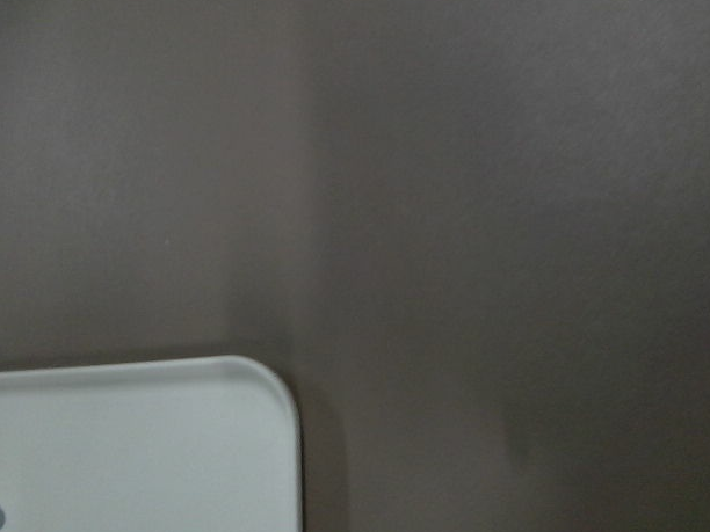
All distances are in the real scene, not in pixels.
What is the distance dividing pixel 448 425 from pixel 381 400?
31 mm

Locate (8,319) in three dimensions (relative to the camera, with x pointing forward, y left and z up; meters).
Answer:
(0.329, 0.214, -0.033)

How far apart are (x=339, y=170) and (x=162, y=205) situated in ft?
0.35

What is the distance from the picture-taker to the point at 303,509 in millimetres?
238

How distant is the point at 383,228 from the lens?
9.79 inches

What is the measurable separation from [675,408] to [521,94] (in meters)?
0.14

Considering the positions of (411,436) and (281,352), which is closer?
(411,436)

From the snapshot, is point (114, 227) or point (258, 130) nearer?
point (258, 130)

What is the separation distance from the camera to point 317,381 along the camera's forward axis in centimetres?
24.7

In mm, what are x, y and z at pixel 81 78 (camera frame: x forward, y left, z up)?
(341, 174, 120)

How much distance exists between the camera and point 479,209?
23.4 cm

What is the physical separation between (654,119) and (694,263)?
0.06 metres

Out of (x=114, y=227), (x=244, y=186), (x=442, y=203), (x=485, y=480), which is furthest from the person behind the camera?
(x=114, y=227)

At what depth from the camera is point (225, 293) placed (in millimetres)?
274

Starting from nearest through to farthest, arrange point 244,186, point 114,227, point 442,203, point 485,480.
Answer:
point 485,480 → point 442,203 → point 244,186 → point 114,227

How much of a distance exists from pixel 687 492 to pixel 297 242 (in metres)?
0.19

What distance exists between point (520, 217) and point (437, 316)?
55mm

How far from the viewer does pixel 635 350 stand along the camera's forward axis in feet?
0.67

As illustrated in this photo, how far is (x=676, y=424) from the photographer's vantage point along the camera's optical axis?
0.19m

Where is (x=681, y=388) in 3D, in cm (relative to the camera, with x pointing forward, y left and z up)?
(19.5, -11.9, -4.5)

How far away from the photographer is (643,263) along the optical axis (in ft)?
0.68

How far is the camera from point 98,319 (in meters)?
0.30

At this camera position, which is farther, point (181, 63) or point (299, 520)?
point (181, 63)
